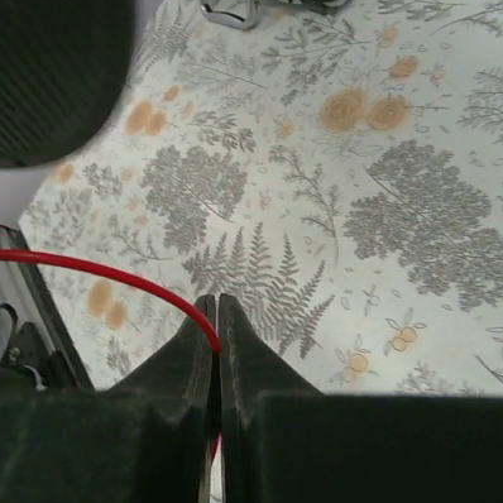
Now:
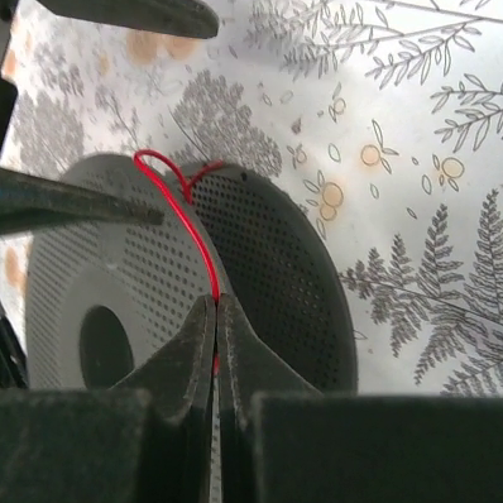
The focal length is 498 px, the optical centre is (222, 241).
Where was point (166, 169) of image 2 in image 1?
[352, 210]
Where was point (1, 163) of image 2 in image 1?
[116, 203]
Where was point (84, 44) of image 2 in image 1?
[263, 114]
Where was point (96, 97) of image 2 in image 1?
[271, 154]
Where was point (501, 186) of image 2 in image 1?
out of view
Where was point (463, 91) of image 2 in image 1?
out of view
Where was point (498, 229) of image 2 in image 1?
out of view
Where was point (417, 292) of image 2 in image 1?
out of view
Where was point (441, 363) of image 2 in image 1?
out of view
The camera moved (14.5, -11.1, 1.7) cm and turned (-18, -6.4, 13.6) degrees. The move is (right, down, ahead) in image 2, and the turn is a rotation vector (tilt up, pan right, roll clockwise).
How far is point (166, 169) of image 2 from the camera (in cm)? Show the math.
In image 1: (352, 210)
Lens distortion: small
With the camera's turn undone = (352, 210) rotated by (18, 6.4, -13.6) degrees = (395, -1)
Disparity in x = 395 − 166 = 229 px
Pixels from centre = 395 − 222 = 173 px
Depth = (focal length × move right − pixels from centre × move ahead) / disparity = (498 × 14.5 − 173 × 1.7) / 229 = (7221 − 294.1) / 229 = 6926.9 / 229 = 30.2 cm
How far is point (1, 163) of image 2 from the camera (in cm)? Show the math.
In image 1: (116, 203)
Lens distortion: small
With the camera's turn undone = (116, 203) rotated by (18, 6.4, -13.6) degrees = (142, 62)
Disparity in x = 142 − 1 = 141 px
Pixels from centre = 142 − 222 = -80 px
Depth = (focal length × move right − pixels from centre × move ahead) / disparity = (498 × 14.5 − (-80) × 1.7) / 141 = (7221 − (-136)) / 141 = 7357 / 141 = 52.2 cm
